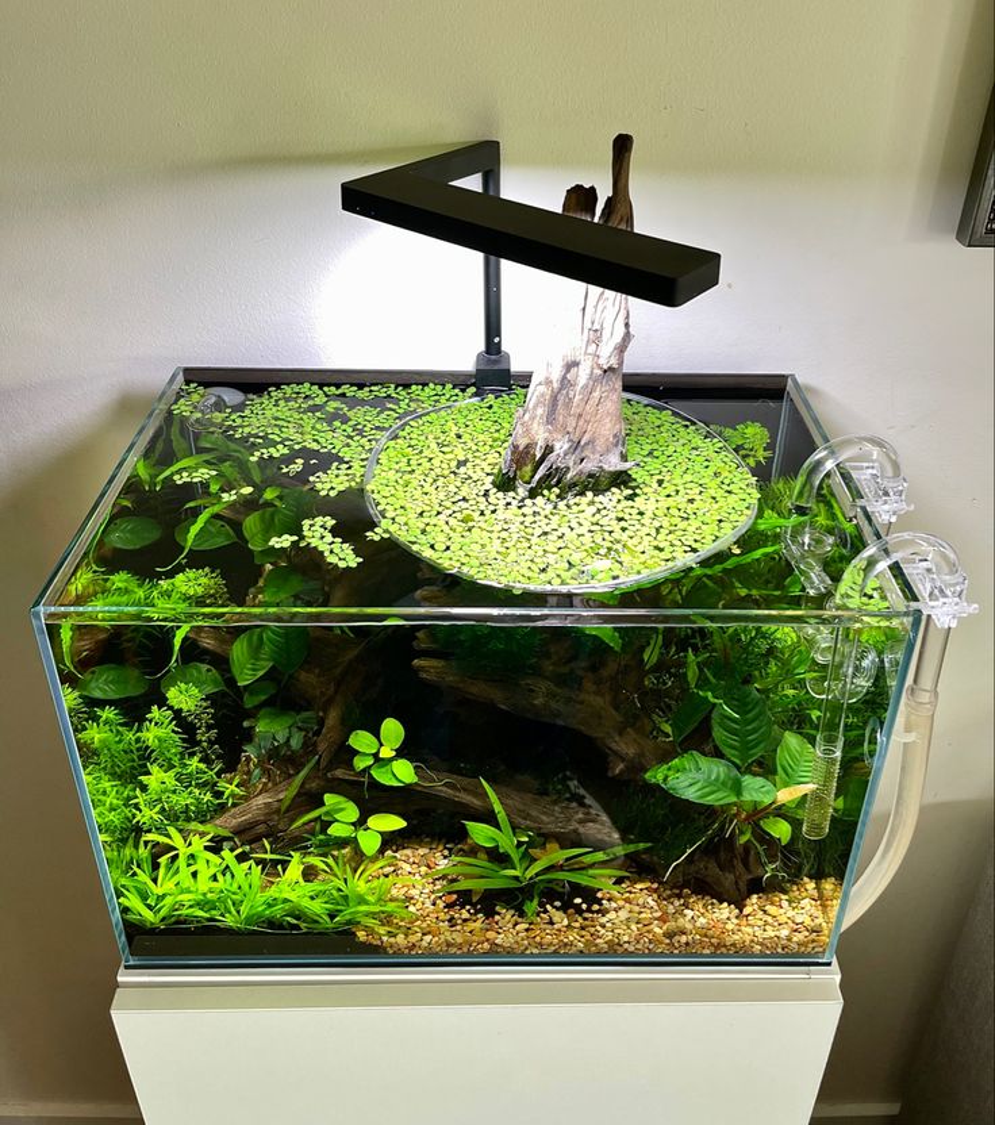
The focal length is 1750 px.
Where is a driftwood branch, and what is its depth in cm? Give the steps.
Position in the image: (429, 795)
Edge pixels: (226, 811), (603, 811)
Size in the image = 603 - 226 = 377 px
Physical size: about 28.5 cm
Distance = focal length * physical size / size in the image = 1750 * 28.5 / 377 = 132.3 cm
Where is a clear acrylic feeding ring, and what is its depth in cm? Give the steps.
Position in the image: (552, 525)
Edge pixels: (365, 492), (755, 509)
Size in the image = sqrt((755 - 365)^2 + (509 - 492)^2) = 390 px
Physical size: about 30.5 cm
Distance = focal length * physical size / size in the image = 1750 * 30.5 / 390 = 136.9 cm
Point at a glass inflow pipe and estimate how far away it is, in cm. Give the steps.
Position in the image: (832, 733)
Edge pixels: (813, 839), (848, 625)
Size in the image = sqrt((848 - 813)^2 + (839 - 625)^2) = 217 px
Physical size: about 16.0 cm
Distance = focal length * physical size / size in the image = 1750 * 16.0 / 217 = 129.0 cm
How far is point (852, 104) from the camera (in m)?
1.479
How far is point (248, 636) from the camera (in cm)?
125.2
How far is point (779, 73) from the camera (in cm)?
146.4
